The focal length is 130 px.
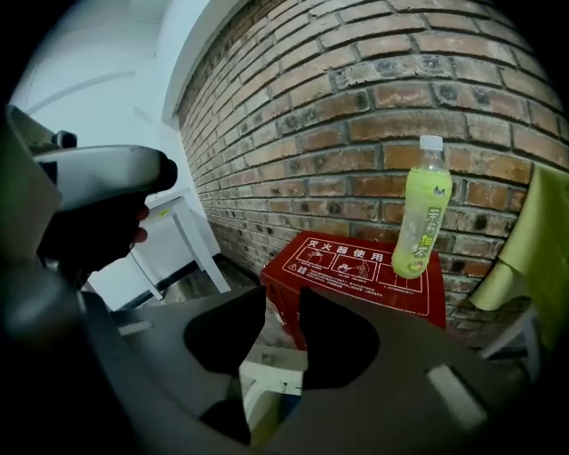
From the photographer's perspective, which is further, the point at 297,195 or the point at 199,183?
the point at 199,183

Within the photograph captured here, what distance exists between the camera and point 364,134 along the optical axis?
0.215m

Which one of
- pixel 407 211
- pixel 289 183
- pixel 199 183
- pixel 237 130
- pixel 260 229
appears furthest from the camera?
pixel 199 183

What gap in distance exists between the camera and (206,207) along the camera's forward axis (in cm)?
100.4

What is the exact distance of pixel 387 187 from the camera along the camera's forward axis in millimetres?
230

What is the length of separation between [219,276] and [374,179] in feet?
2.245

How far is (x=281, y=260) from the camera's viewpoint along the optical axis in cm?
31.4

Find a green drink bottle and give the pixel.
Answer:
[420, 212]

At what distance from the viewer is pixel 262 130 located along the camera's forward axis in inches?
14.40

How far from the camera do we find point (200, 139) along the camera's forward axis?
0.646m

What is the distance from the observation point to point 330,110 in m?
0.232

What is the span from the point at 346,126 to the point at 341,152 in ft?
0.184

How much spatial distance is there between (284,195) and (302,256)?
0.207 m

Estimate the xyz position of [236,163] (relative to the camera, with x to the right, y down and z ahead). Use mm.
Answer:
(-191, -242, 513)

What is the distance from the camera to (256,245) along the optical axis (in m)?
0.695

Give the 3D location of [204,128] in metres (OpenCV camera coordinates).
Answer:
(-0.427, -0.509, 0.576)

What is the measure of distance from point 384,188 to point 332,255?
18.1 centimetres

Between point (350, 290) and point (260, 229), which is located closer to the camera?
point (350, 290)
